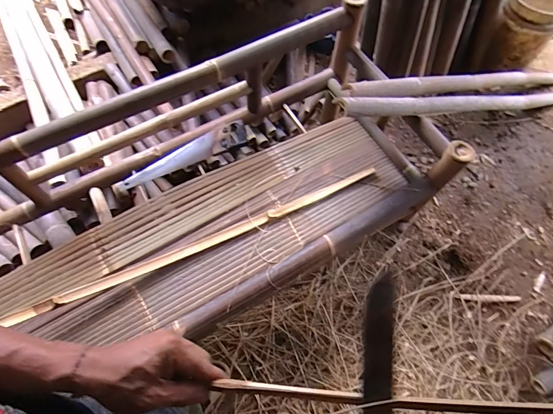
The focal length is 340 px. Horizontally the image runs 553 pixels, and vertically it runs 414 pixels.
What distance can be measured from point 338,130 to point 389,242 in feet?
1.66

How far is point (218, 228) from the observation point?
1.11 metres

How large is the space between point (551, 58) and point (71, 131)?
2.39 m

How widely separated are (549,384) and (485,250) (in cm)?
50.4

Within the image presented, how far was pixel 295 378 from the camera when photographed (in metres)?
1.19

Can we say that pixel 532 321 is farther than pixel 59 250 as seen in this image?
Yes

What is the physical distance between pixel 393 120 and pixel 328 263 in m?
0.83

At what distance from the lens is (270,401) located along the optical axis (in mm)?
1183

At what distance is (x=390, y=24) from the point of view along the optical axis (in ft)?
4.97

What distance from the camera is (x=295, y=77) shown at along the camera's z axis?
1.88 metres

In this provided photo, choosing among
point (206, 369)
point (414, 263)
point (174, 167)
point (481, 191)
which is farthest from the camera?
point (481, 191)

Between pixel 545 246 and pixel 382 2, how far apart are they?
122.4cm

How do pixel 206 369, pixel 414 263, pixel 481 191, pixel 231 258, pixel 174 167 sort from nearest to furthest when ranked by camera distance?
pixel 206 369
pixel 231 258
pixel 174 167
pixel 414 263
pixel 481 191

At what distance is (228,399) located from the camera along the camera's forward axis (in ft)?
3.87

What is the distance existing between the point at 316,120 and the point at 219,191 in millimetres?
774

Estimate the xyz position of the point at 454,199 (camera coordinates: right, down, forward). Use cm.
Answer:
(79.6, -3.1, 153.4)

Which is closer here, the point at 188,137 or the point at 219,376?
the point at 219,376

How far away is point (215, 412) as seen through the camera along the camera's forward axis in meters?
1.15

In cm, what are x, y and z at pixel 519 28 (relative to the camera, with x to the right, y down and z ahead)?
(115.2, -84.8, 165.0)

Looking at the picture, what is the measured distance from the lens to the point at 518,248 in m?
1.44

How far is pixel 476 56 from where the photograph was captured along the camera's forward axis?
1.79m

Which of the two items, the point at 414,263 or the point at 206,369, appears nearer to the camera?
the point at 206,369

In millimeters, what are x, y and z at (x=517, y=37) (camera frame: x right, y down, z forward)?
(1169, -824, 1686)
